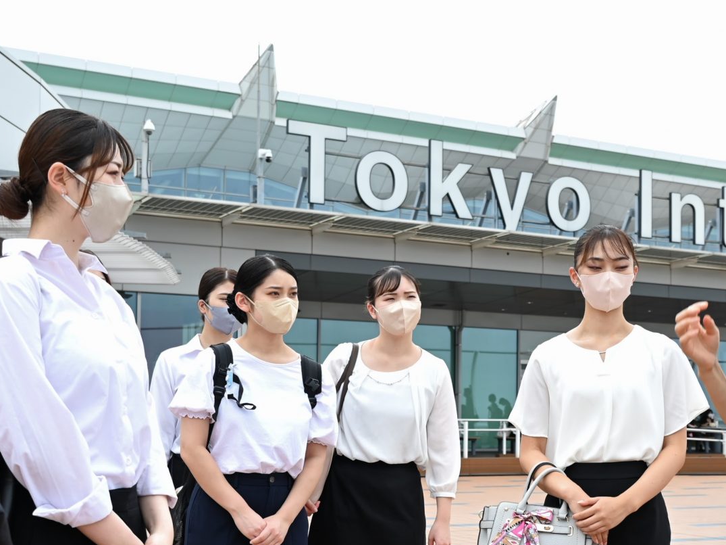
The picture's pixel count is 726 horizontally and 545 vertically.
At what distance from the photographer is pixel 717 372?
8.83 feet

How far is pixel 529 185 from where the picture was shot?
22979 mm

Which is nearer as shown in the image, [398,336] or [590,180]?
[398,336]

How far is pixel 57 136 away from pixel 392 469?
7.01ft

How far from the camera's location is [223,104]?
23.8 metres

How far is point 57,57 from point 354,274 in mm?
7656

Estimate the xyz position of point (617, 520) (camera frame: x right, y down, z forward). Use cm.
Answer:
(81, 78, 325)

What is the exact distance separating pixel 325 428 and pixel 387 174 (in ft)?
57.5

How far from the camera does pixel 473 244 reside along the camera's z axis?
2263 centimetres

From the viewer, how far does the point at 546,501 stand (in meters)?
3.74

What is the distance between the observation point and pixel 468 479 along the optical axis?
62.6ft

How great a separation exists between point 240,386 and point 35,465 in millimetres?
1725

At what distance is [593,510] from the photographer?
3.25 metres

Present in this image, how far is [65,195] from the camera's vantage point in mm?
2520

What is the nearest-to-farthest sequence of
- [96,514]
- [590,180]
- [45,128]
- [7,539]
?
1. [7,539]
2. [96,514]
3. [45,128]
4. [590,180]

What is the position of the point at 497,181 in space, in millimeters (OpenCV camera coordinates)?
(2837, -1878, 22400)

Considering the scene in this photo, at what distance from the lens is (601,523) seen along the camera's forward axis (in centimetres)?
324

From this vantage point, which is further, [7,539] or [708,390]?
[708,390]

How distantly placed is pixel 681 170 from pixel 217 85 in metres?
14.0

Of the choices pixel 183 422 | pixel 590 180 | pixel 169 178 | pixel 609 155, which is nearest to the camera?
pixel 183 422

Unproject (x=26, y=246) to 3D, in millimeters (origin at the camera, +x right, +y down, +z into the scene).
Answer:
(-755, -55, 2398)

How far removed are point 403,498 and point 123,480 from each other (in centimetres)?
191

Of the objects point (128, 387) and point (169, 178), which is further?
point (169, 178)
